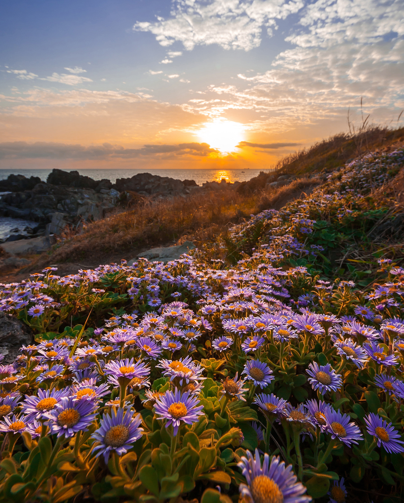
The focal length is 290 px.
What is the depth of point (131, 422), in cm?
20.8
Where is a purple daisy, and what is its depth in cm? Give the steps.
Location: (117, 432)
Endpoints: (95, 456), (134, 411)
Apparent size = √((134 − 95)² + (456 − 411)²) = 60 px
Real size ≈ 4.2 cm
Distance from the camera = focal length × real size / apparent size = 290 × 4.2 / 60 = 20.3 cm
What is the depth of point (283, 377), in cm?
27.9
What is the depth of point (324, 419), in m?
0.237
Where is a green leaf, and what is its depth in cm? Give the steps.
Location: (149, 478)
Endpoints: (144, 465), (156, 495)
Apparent size = √((156 − 144)² + (495 − 465)²) = 32 px
Real size ≈ 2.2 cm
Distance from the camera = focal length × real size / apparent size = 290 × 2.2 / 32 = 19.9 cm
